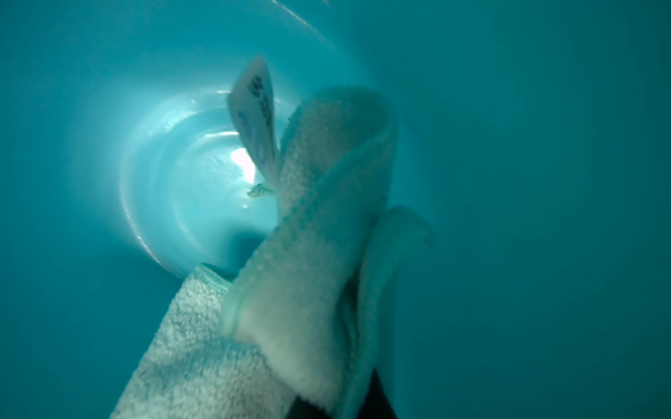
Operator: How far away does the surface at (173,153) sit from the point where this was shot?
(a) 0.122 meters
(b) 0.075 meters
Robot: a
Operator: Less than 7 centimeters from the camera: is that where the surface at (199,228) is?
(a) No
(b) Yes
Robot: a
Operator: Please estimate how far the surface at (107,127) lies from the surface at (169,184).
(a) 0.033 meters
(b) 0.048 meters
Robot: a
